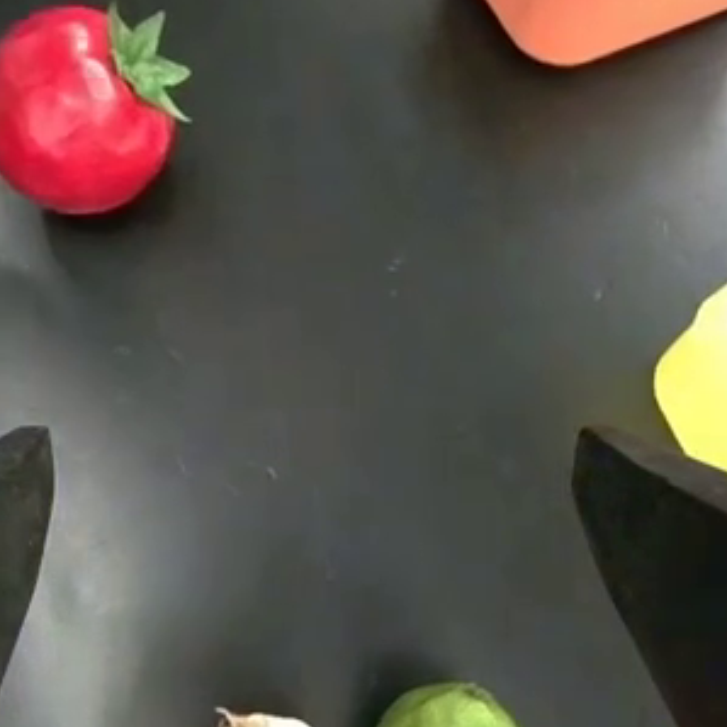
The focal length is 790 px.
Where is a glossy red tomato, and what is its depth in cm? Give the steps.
Pixel: (76, 110)
Edge pixels: (83, 8), (83, 212)
Span in the image = 212 − 8 = 204 px
Real span ≈ 6.7 cm
Distance from the camera = focal length × real span ÷ span in the image = 790 × 6.7 ÷ 204 = 25.9 cm
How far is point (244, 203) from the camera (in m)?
0.308
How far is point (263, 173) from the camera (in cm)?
31.3
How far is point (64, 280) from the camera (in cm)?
29.6
